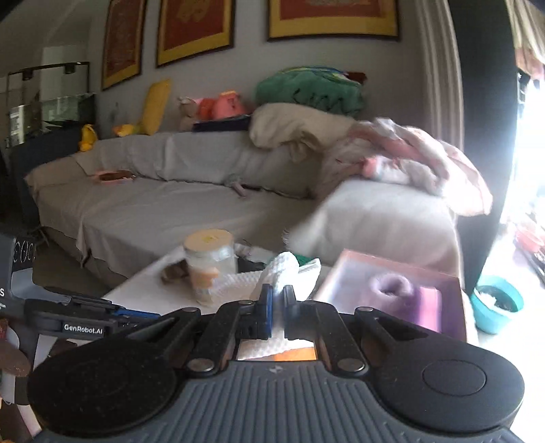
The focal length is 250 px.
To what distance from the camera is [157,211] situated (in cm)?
90.3

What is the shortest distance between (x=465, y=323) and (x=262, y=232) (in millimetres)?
587

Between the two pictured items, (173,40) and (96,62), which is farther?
(96,62)

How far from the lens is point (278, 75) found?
3.168 ft

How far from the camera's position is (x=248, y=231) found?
2.424 ft

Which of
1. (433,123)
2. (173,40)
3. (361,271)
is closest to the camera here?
(361,271)

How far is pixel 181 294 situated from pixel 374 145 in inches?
22.06

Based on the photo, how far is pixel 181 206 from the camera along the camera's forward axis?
3.095ft

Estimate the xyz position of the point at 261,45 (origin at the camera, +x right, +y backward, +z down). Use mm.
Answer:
(-81, -1105, -990)

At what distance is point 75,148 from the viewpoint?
65.09 inches

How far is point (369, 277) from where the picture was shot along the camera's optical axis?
37.6cm

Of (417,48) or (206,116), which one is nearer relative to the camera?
(417,48)

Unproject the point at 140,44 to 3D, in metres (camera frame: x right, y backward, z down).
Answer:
(-1.069, -1.389, -1.468)

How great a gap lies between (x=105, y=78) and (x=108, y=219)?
6.063 feet

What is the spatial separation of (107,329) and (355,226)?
1.245 ft

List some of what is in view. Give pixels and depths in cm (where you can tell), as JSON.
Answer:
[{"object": "box", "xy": [402, 293], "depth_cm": 31.2}, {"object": "white table", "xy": [143, 290], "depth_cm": 39.4}, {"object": "grey sofa", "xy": [170, 204], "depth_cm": 96.6}, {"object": "white quilted cloth", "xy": [286, 273]}, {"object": "teal bowl", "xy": [497, 307]}]

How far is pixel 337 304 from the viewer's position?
365 millimetres

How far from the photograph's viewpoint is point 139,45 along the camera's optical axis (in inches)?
54.97
